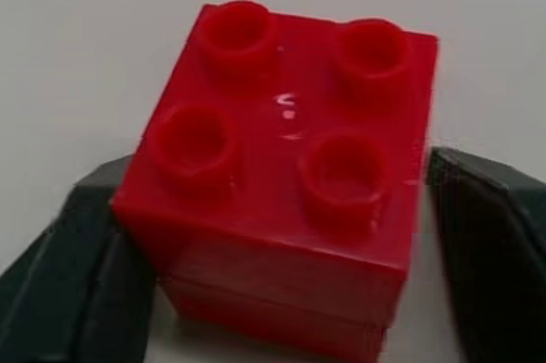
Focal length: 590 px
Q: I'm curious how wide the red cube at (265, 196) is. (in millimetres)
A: 32 millimeters.
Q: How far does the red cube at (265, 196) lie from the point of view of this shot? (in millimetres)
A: 69 millimeters.
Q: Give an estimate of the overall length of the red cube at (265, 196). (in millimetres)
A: 46 millimeters.
